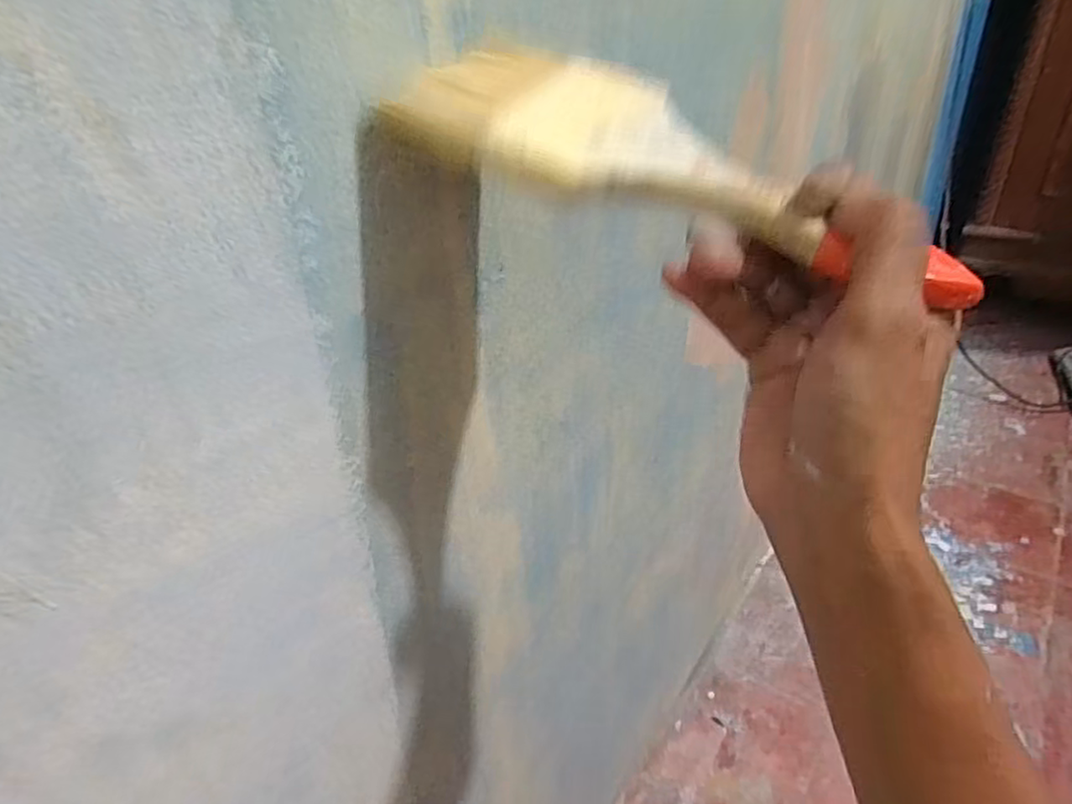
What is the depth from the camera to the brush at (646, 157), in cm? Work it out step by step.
Edge pixels: (379, 103), (985, 290)
Actual span across the line of sight ~ 21.7 cm
Apparent span = sqrt((985 - 379)**2 + (290 - 103)**2) = 634 px
Focal length ~ 670 px
Distance from the camera = focal length * actual span / apparent span = 670 * 21.7 / 634 = 22.9 cm
